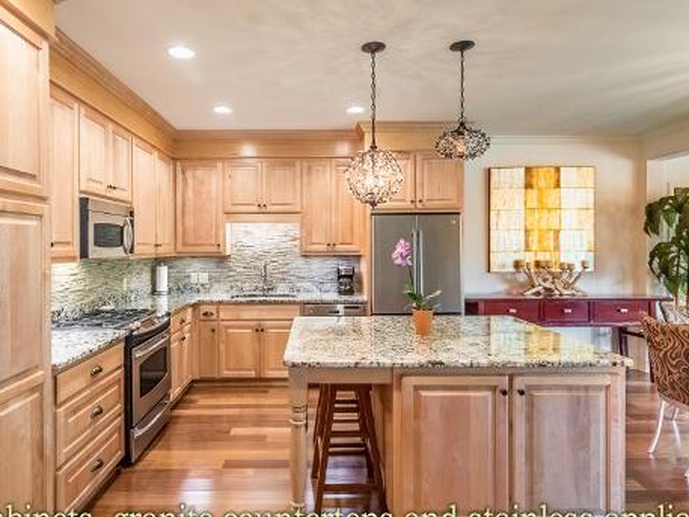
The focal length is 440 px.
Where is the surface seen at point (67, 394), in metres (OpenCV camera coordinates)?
(-1.32, 0.64, 2.01)

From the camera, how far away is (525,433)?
6.99ft

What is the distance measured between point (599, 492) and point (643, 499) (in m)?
0.74

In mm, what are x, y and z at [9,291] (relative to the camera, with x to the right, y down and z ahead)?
(-1258, 124, 1566)

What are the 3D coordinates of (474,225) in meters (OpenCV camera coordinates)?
(1.42, -0.38, 5.07)

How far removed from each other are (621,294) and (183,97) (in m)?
4.93

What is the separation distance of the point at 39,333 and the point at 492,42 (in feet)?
9.17

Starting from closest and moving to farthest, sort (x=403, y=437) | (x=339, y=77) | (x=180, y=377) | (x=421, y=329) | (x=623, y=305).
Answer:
(x=403, y=437)
(x=421, y=329)
(x=339, y=77)
(x=180, y=377)
(x=623, y=305)

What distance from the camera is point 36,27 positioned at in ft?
5.66

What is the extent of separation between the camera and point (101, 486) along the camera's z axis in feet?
8.20

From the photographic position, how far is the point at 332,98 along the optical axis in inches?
140

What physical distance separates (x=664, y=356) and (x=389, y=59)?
8.54ft

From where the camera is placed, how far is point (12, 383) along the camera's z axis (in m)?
1.59

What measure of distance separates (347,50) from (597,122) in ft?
10.1

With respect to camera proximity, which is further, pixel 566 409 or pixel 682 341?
pixel 682 341

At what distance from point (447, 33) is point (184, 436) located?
3241mm

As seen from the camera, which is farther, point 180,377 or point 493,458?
point 180,377

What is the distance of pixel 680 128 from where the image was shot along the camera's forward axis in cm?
451

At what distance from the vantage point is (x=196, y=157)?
4.58 m

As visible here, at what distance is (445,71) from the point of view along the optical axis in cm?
307

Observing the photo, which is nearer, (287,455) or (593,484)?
(593,484)

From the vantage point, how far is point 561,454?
2.14 m

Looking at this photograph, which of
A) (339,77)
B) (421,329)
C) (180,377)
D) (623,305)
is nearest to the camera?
(421,329)
